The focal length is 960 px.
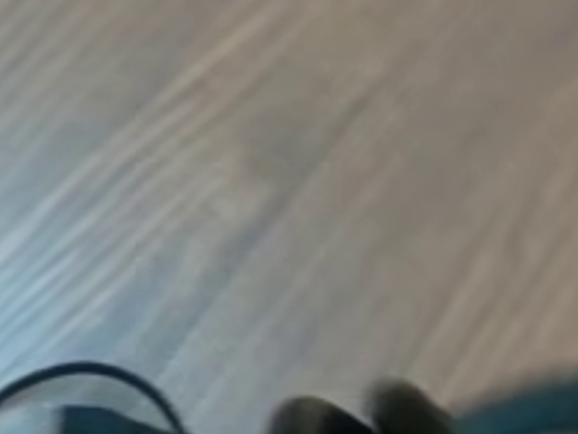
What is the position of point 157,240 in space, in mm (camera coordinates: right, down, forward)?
(-60, 11, 429)

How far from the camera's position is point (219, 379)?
0.42 m

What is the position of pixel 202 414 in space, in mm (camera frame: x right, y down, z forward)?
(-39, 86, 414)

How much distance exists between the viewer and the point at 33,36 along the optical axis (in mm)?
439

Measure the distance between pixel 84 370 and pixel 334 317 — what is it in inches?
4.58

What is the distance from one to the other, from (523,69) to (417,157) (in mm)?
74

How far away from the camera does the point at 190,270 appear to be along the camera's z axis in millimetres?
429

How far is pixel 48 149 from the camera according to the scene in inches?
16.80

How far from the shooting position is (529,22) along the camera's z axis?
1.670ft

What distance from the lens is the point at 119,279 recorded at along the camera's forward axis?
420 mm

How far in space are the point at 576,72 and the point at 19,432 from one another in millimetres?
322

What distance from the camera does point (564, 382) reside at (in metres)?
0.46

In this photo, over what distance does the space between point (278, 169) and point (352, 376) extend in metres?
0.10

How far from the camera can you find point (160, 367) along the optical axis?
0.41 meters

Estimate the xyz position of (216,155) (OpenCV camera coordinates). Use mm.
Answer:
(-35, -28, 447)

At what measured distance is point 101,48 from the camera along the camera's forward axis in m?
0.45

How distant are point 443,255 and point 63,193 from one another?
0.18m

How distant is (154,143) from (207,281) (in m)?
0.07
